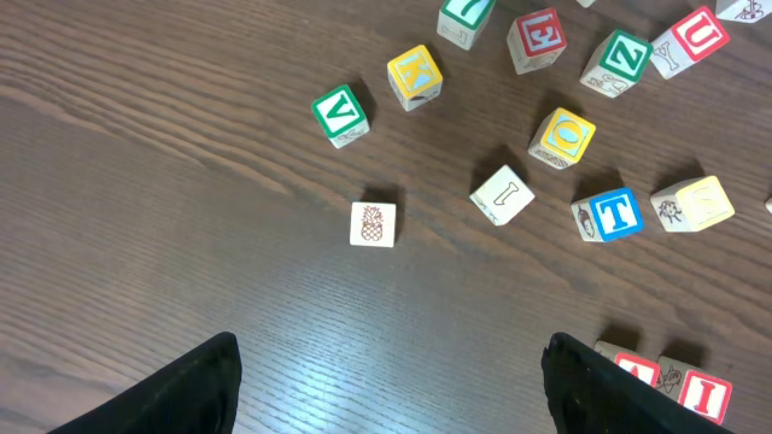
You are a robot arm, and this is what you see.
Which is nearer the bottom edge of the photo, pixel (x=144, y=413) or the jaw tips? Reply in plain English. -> Pixel (x=144, y=413) is closer to the bottom edge than the jaw tips.
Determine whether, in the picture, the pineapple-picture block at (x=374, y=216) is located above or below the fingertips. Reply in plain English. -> In the picture, the pineapple-picture block at (x=374, y=216) is above the fingertips.
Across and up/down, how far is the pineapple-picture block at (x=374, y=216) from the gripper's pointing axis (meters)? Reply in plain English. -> The sideways and vertical offset from the gripper's axis to the pineapple-picture block at (x=374, y=216) is 0.010 meters left and 0.046 meters down.
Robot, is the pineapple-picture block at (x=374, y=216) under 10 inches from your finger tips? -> yes
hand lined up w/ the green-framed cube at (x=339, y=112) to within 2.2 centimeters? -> no
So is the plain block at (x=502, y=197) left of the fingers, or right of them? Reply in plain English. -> Measured against the claw, the plain block at (x=502, y=197) lies right.
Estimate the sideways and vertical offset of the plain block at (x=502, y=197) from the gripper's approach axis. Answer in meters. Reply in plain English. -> The sideways and vertical offset from the gripper's axis to the plain block at (x=502, y=197) is 0.077 meters right and 0.033 meters down.
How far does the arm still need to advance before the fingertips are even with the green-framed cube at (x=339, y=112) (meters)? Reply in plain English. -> Depth-wise, along the approach, the green-framed cube at (x=339, y=112) lies in front of the fingers by 0.208 meters.
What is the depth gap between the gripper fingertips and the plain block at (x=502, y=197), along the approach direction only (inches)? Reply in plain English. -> For the fingertips to be even with the plain block at (x=502, y=197), the arm must advance 6.9 inches.
